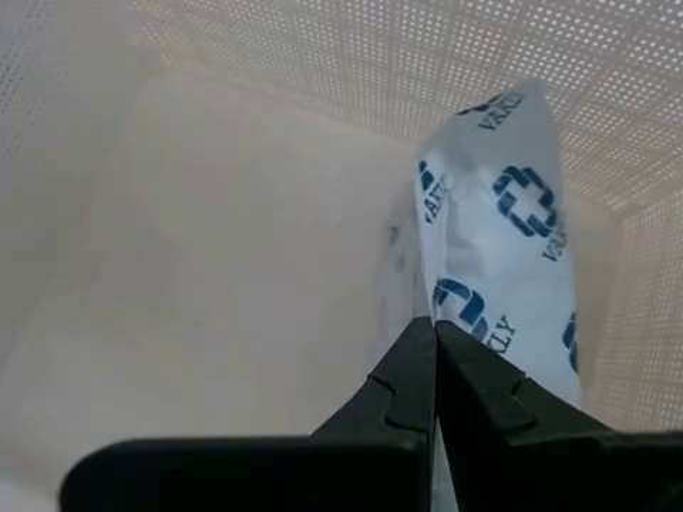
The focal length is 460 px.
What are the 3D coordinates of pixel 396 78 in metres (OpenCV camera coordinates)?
(0.030, -0.095, 0.245)

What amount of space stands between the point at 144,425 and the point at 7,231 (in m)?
0.128

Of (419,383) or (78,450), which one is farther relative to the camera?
(78,450)

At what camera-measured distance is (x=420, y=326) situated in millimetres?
99

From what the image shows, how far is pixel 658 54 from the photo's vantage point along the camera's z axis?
0.171 metres

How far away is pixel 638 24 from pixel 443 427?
17.3 centimetres

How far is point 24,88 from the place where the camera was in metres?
0.250

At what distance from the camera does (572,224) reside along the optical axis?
268 millimetres

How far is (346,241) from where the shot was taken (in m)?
0.285

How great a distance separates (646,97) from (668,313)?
101 millimetres

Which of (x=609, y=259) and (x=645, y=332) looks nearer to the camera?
(x=645, y=332)

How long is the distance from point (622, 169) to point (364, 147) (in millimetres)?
152

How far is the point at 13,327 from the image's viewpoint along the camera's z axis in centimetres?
28.4

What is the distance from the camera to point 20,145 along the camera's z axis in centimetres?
25.8

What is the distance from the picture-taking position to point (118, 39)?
0.945ft

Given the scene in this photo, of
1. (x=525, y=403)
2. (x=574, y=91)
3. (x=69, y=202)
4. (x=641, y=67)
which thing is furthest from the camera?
(x=69, y=202)

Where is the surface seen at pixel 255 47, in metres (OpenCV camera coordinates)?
(-0.047, -0.116, 0.263)

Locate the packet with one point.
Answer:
(503,243)
